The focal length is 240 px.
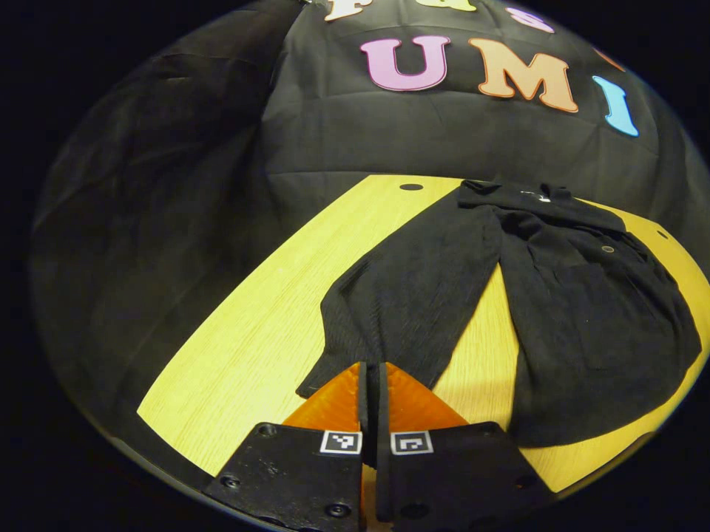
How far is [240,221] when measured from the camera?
65.1cm

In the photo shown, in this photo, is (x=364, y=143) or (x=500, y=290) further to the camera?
(x=364, y=143)

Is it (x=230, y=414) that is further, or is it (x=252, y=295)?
(x=252, y=295)

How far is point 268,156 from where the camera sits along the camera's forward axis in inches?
29.23

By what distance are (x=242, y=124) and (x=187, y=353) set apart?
0.75m

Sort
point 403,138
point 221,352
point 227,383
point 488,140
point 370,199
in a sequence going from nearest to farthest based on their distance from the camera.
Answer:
point 227,383 → point 221,352 → point 370,199 → point 488,140 → point 403,138

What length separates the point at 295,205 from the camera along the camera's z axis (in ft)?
2.83

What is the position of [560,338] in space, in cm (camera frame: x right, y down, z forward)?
(15.2, 6.2, 11.6)

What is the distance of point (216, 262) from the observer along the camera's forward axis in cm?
55.3

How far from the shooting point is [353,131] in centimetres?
64.0

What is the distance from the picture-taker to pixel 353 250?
0.871 feet

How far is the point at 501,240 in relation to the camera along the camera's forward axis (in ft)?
0.77

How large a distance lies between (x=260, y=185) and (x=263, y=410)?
824mm

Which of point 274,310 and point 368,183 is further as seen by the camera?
point 368,183

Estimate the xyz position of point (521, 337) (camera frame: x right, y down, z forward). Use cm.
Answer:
(12.0, 6.0, 13.2)

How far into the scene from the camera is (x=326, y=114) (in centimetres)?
63.9

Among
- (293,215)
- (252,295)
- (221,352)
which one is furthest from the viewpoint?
(293,215)

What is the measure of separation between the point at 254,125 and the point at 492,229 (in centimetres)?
80.8

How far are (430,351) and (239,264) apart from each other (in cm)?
65.2

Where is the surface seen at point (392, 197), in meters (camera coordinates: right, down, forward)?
(0.068, -0.146, 0.418)

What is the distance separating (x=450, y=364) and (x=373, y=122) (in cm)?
75.3

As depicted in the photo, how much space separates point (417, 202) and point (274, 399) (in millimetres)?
381

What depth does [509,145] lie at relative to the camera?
47.2 centimetres
